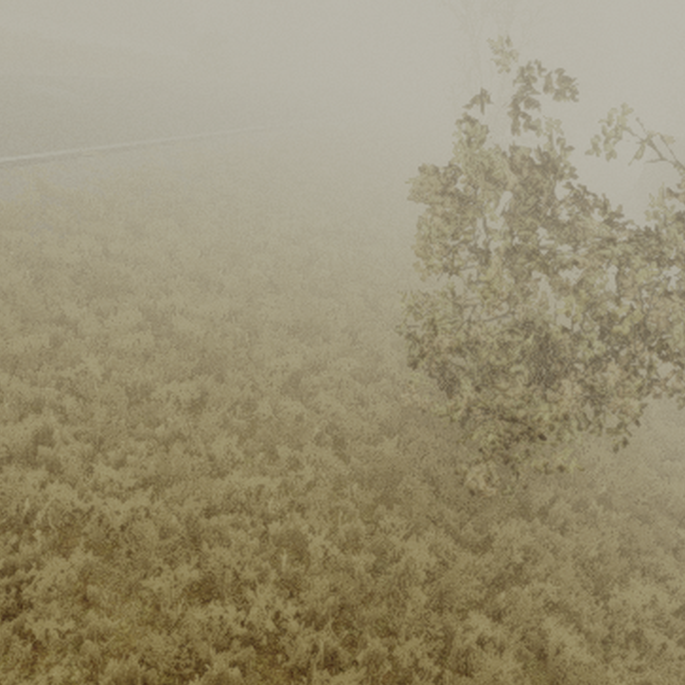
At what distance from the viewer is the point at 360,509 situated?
8.13m

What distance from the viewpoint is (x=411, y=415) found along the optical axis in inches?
412

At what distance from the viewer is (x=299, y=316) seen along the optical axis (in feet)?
39.3

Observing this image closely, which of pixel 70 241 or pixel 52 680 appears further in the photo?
pixel 70 241

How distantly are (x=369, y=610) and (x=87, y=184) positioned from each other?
14.0 metres

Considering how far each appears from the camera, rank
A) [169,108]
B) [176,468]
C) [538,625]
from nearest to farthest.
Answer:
[538,625], [176,468], [169,108]

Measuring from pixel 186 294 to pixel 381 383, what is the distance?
13.3 feet

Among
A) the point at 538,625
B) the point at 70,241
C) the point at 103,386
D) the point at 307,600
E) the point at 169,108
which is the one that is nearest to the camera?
the point at 307,600

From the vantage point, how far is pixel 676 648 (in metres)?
6.66

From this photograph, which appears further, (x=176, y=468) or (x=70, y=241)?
(x=70, y=241)

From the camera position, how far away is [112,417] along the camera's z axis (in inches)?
320

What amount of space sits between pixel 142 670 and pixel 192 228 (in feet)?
38.7

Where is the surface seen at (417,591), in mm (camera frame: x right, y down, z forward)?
(820, 2694, 6332)

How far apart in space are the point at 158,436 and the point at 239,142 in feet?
65.1

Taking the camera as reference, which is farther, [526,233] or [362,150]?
[362,150]

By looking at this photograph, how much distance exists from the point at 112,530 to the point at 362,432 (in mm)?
3785

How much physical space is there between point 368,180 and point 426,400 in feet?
60.3

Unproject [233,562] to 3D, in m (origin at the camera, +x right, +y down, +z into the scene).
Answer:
(-1.08, 2.26, 6.17)

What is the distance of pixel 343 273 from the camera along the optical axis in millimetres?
14839

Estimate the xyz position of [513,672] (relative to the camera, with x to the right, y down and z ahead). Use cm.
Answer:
(187, 359, 623)

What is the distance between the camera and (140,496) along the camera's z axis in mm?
7431
